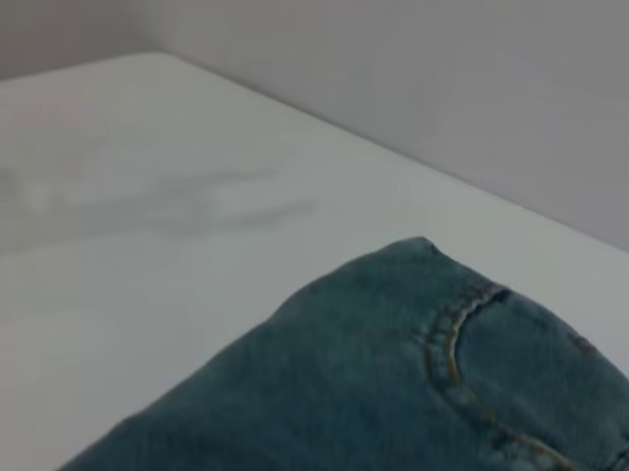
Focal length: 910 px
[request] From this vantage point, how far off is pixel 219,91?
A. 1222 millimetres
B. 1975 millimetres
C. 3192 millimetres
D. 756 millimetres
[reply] D
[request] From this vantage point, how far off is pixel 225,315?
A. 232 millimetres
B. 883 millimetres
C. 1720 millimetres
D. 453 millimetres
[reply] D
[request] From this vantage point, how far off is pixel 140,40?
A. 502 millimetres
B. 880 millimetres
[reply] B
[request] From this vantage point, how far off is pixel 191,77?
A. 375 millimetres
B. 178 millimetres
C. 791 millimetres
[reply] C
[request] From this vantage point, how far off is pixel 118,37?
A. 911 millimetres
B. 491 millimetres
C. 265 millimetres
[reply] A
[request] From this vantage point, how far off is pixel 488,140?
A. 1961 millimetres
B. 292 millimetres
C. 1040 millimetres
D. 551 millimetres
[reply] D
